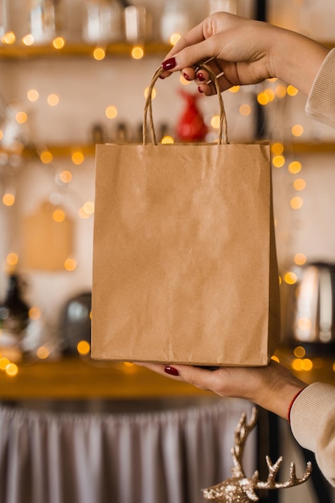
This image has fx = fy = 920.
Question: Give me the depth of the kraft paper shopping bag at (185, 251). Answer in a sentence.
Answer: The image puts the kraft paper shopping bag at (185, 251) at a depth of 986 millimetres.

Question: Please tell me whether the paper bag handle at (150, 108) or the reindeer antler at (242, 441) is farther from the camera. Answer in a sentence.
Answer: Ranking the paper bag handle at (150, 108) and the reindeer antler at (242, 441) by depth, the farther comes out as the reindeer antler.

Question: Depth of the red string bracelet at (292, 404) from the viewer? Answer in a sentence.
Answer: The depth of the red string bracelet at (292, 404) is 1019 millimetres.

Question: Quick one: depth of the spot at pixel (120, 156)? Answer in a sentence.
Answer: From where the picture was taken, the spot at pixel (120, 156) is about 992 millimetres away.

Question: In the actual world, the spot at pixel (120, 156) is how far from the reindeer antler at (242, 441)? Answer in a sentence.
Answer: The straight-line distance between the spot at pixel (120, 156) and the reindeer antler at (242, 441) is 379 millimetres.

